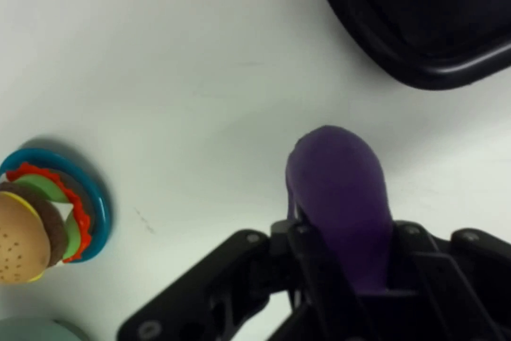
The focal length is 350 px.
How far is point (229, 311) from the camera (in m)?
0.110
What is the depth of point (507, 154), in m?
0.194
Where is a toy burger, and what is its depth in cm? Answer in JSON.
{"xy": [36, 223], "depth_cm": 22.1}
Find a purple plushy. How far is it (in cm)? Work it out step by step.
Location: (334, 176)
Edges: (307, 217), (387, 201)
Span in the image = sqrt((387 - 307)**2 + (217 - 201)**2) = 82 px
Real span ~ 3.4 cm
Depth = focal length * real span / span in the image = 350 * 3.4 / 82 = 14.5 cm
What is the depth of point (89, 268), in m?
0.294
